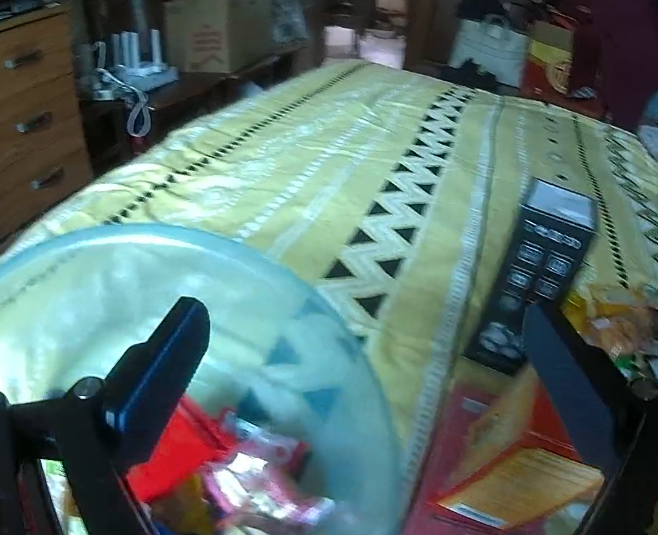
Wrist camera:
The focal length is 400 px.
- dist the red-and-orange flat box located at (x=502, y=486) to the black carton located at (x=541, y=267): 18.7 cm.
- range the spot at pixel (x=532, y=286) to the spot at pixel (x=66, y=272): 40.5 cm.
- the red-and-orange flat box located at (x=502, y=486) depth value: 20.0 cm.
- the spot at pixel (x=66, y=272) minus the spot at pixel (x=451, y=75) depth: -123.2 cm.
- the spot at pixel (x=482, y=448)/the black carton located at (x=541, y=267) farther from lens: The black carton located at (x=541, y=267).
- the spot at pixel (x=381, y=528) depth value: 15.6 cm.
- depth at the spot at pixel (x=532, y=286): 31.6 cm.
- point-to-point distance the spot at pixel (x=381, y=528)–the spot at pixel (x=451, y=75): 174.0 cm.
